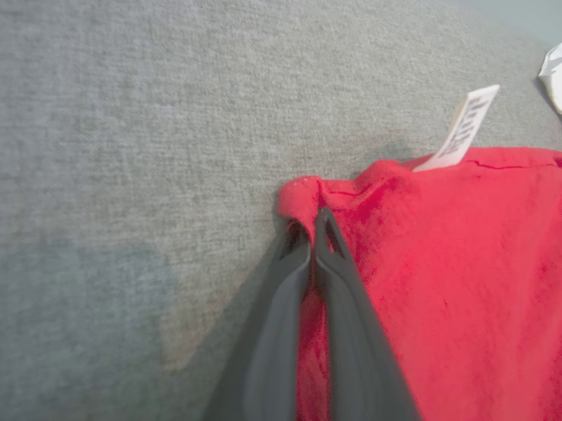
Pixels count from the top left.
- Tell me how far into the scene pixel <75, 159> sits, measured from the camera. Tell me briefly.
- Around 2.9 in.
- What's nearer the camera in this picture, the red cloth @ <484, 280> or pixel <232, 166>? Answer in a sentence.
- It looks like pixel <232, 166> is nearer.
- Calculate the distance from the red cloth @ <484, 280> to pixel <108, 165>. Tell me briefly.
- Roughly 5.6 in.
- Compare the depth of pixel <220, 313> and pixel <443, 114>. Which is farther? Answer in a sentence.
- Pixel <443, 114> is farther.
- Which is nearer in depth, pixel <484, 190> or pixel <108, 165>? Tell me briefly.
- Looks like pixel <108, 165>.
- Is the gap between the camera and pixel <332, 157> smaller than 9.9 in? Return a boolean.
- True
